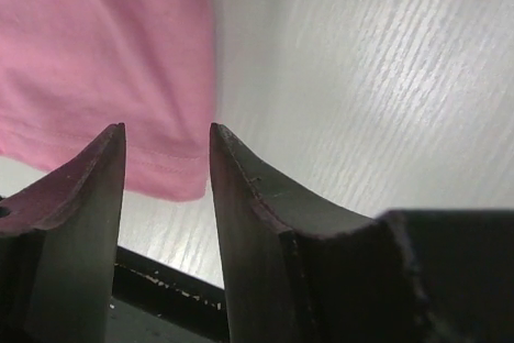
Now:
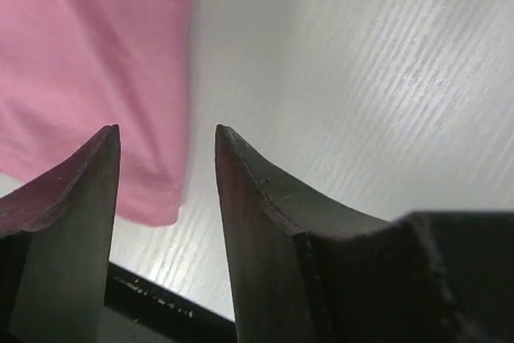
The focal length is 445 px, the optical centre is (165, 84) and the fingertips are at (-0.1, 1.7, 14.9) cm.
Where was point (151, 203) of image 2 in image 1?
[175, 174]
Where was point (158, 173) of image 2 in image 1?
[181, 139]
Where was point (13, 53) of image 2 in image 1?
[12, 15]
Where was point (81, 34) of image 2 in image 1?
out of view
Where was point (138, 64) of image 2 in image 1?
[155, 12]
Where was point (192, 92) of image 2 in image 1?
[218, 41]
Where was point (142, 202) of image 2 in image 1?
[163, 174]
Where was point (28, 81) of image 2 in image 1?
[29, 47]
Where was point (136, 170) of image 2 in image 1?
[155, 138]
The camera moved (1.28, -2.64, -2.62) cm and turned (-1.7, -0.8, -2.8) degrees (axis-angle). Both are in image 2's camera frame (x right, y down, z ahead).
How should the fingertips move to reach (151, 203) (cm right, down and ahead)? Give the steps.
In image 1: (175, 174)
Lens distortion: small
With the camera's turn undone = (175, 174) rotated by (1.7, 0.8, 2.8) degrees = (177, 161)
Disparity in y = 161 - 203 = -42 px
Pixels from centre = 161 - 84 = 77 px
Depth = (focal length · move down - pixels from centre · move ahead) / disparity = (445 · (-2.64) - 77 · (-2.62)) / (-42) = (-1174.8 - (-201.74)) / (-42) = -973.06 / (-42) = 23.2 cm
Right of the camera = (x - centre x) · depth / focal length = (151 - 165) · 23.2 / 445 = -0.7 cm
Down from the camera = (y - centre y) · depth / focal length = (203 - 84) · 23.2 / 445 = 6.2 cm
From the fingertips = (right, down, depth) - fingertips = (-0.7, 6.2, 23.2) - (-0.1, 1.7, 14.9) = (-0.6, 4.5, 8.3) cm
Between the fingers? no
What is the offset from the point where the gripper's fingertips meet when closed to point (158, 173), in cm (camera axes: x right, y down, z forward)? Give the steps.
In image 1: (181, 139)
Lens distortion: small
With the camera's turn undone = (181, 139) rotated by (1.7, 0.8, 2.8) degrees = (185, 127)
Disparity in y = 127 - 173 = -46 px
Pixels from centre = 127 - 84 = 43 px
Depth = (focal length · move down - pixels from centre · move ahead) / disparity = (445 · (-2.64) - 43 · (-2.62)) / (-46) = (-1174.8 - (-112.66)) / (-46) = -1062.14 / (-46) = 23.1 cm
Right of the camera = (x - centre x) · depth / focal length = (158 - 165) · 23.1 / 445 = -0.4 cm
Down from the camera = (y - centre y) · depth / focal length = (173 - 84) · 23.1 / 445 = 4.6 cm
From the fingertips = (right, down, depth) - fingertips = (-0.4, 4.6, 23.1) - (-0.1, 1.7, 14.9) = (-0.3, 2.9, 8.2) cm
Between the fingers? no
